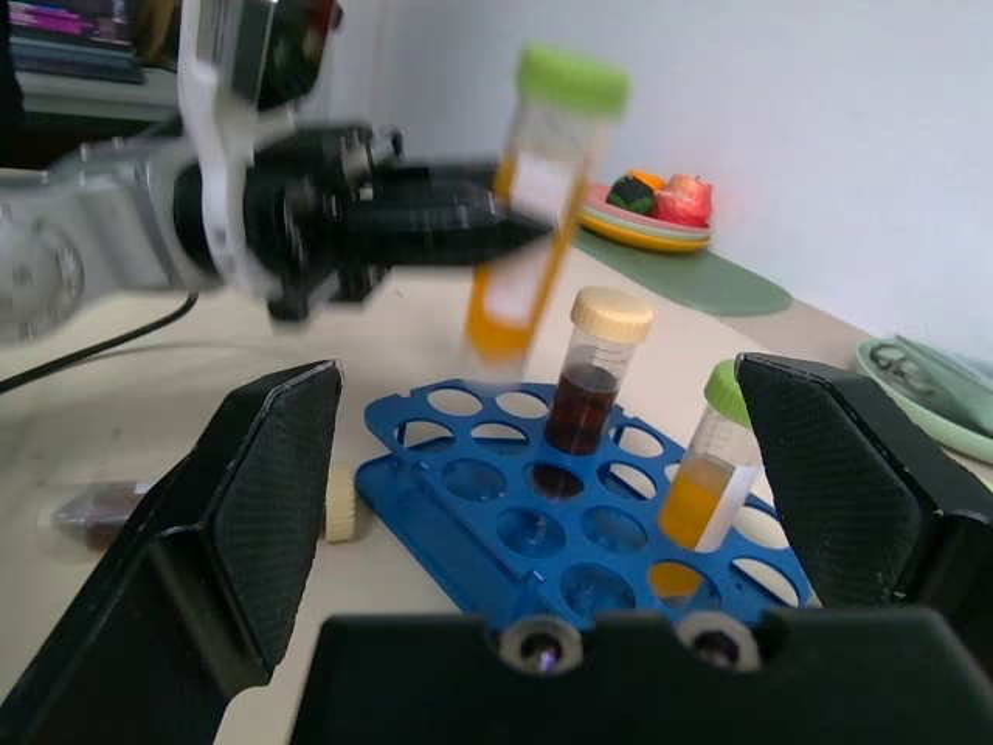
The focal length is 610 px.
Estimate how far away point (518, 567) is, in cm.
21.5
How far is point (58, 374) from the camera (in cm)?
32.7
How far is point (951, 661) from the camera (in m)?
0.043
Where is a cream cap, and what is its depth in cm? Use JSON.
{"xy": [615, 317], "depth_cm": 24.8}
